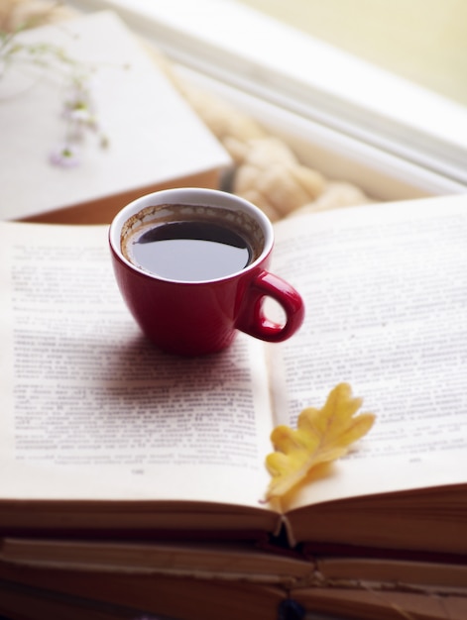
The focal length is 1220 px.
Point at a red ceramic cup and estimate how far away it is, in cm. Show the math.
Pixel: (210, 297)
Opposite edges: (115, 216), (288, 337)
Size in the image = sqrt((288 - 115)^2 + (337 - 216)^2) = 211 px
Actual size ≈ 9.2 cm
Distance from the camera = focal length * actual size / size in the image = 1220 * 9.2 / 211 = 53.2 cm
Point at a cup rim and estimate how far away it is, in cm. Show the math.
Pixel: (189, 199)
Opposite edges: (110, 225), (271, 223)
Size in the image = sqrt((271 - 110)^2 + (225 - 223)^2) = 161 px
Actual size ≈ 7.3 cm
Distance from the camera = focal length * actual size / size in the image = 1220 * 7.3 / 161 = 55.3 cm
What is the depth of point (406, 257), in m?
0.587
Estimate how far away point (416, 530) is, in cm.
50.8
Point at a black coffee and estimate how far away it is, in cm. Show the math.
Pixel: (189, 251)
Opposite edges: (128, 249), (251, 253)
Size in the image = sqrt((251 - 128)^2 + (253 - 249)^2) = 123 px
Actual size ≈ 5.5 cm
Distance from the camera = focal length * actual size / size in the image = 1220 * 5.5 / 123 = 54.6 cm
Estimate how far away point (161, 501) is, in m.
0.488
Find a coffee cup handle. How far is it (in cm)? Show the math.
Pixel: (256, 311)
Opposite edges: (269, 341), (272, 273)
Size in the image = sqrt((272 - 269)^2 + (341 - 273)^2) = 68 px
Actual size ≈ 2.9 cm
Distance from the camera = focal length * actual size / size in the image = 1220 * 2.9 / 68 = 52.0 cm
